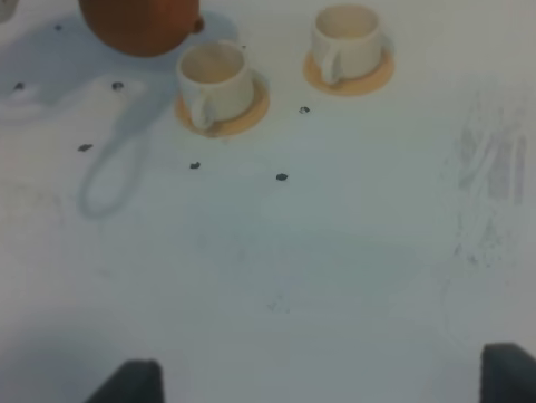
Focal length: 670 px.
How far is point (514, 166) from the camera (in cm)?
47.2
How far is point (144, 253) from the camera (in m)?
0.448
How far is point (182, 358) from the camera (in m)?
0.393
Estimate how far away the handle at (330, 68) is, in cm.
52.5
